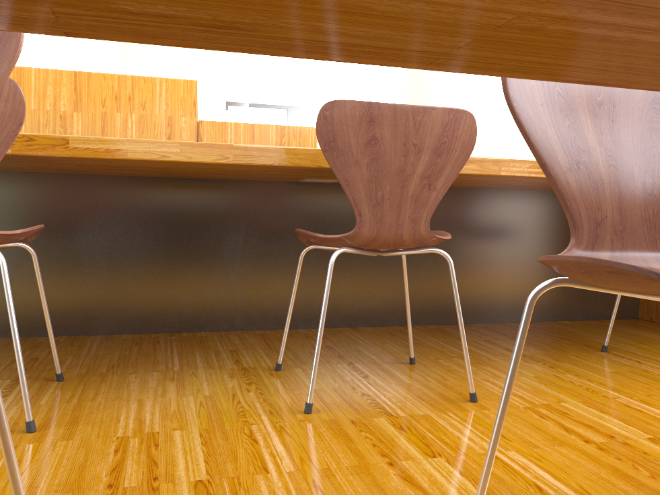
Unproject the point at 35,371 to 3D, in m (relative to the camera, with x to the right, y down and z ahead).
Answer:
(-0.79, 0.33, 1.60)

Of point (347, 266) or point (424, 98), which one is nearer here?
point (347, 266)

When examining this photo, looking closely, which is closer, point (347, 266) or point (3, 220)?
point (3, 220)

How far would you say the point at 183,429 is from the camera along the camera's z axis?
121 cm

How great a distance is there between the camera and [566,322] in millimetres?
2560

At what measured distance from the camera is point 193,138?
235cm

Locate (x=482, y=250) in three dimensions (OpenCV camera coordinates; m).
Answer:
(0.62, 0.01, 2.46)

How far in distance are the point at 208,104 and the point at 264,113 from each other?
64 centimetres

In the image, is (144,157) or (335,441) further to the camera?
(144,157)

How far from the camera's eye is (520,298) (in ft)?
8.27

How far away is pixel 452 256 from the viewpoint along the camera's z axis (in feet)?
7.95

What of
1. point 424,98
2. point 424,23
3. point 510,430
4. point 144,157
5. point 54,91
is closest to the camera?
point 424,23

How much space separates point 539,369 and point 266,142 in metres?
1.35

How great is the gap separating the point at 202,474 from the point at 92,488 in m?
0.17

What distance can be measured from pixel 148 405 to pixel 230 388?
0.22m

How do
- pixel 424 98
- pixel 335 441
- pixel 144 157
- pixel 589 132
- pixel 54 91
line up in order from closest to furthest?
pixel 589 132 → pixel 335 441 → pixel 144 157 → pixel 54 91 → pixel 424 98

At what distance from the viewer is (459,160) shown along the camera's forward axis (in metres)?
1.40

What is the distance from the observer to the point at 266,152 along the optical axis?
147 cm

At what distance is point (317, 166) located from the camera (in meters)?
1.50

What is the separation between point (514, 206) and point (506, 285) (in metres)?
0.33

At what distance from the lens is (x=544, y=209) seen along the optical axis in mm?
2527

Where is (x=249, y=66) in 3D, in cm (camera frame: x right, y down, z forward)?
(-93, -207, 683)

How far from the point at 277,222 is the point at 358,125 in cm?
96
